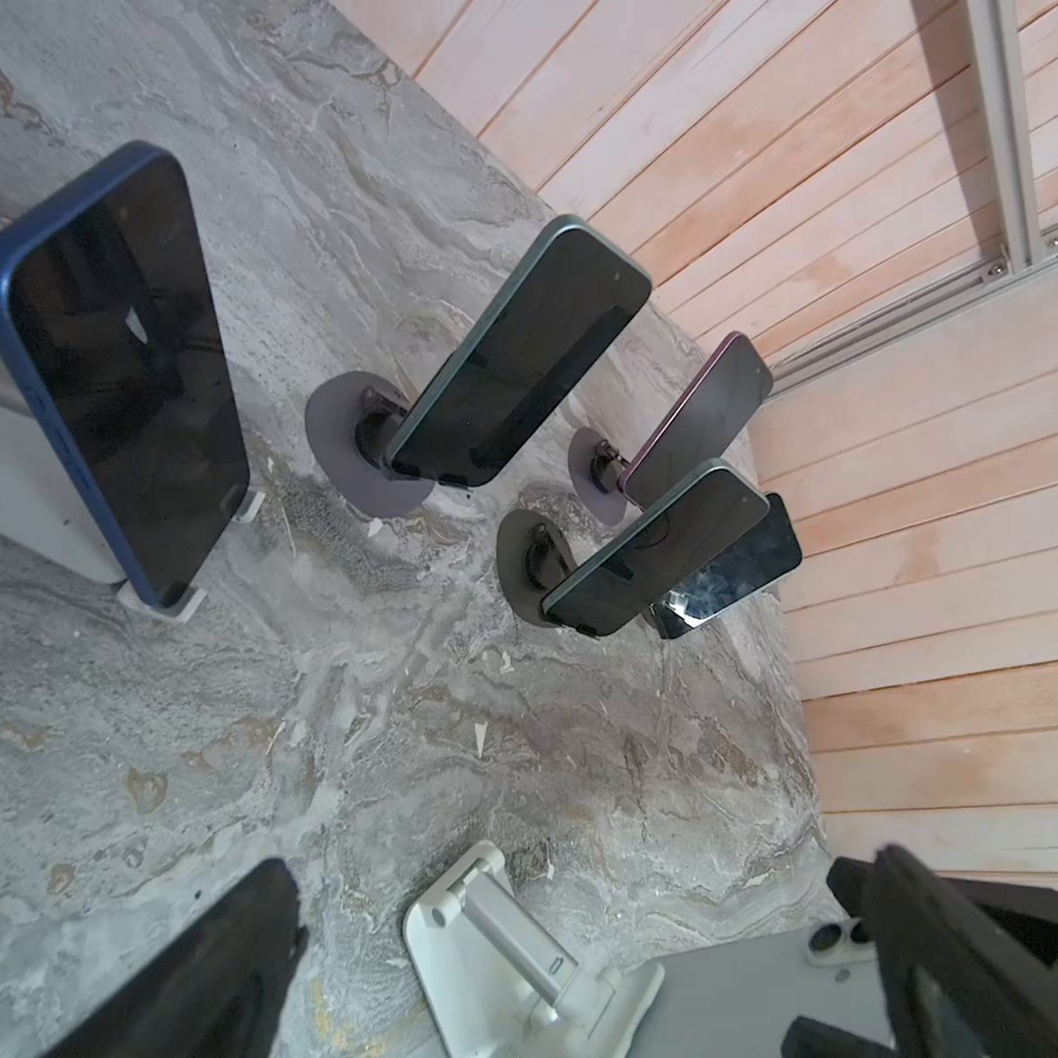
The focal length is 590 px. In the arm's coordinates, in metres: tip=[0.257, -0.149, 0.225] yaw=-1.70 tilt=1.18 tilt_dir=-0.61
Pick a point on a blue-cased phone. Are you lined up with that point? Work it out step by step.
Blue-cased phone: pixel (118, 367)
Where the gripper would land, going straight down: (135, 894)
Offset right in the picture ≈ -0.071 m
Offset up in the picture ≈ 0.124 m
Picture right, in the arm's axes = (cos(yaw), sin(yaw)) = (cos(-1.70), sin(-1.70)) = (-0.129, -0.992)
Picture up, in the arm's axes = (-sin(yaw), cos(yaw)) = (0.992, -0.129)
Move = offset right · picture right + offset up · picture up = -0.071 · (-0.129, -0.992) + 0.124 · (0.992, -0.129) = (0.132, 0.054) m
New position = tip + move = (0.257, -0.149) + (0.132, 0.054) = (0.389, -0.095) m
Length of the move = √(0.132² + 0.054²) = 0.143 m
Lined up (within 0.02 m)? 0.143 ≥ 0.02, so no
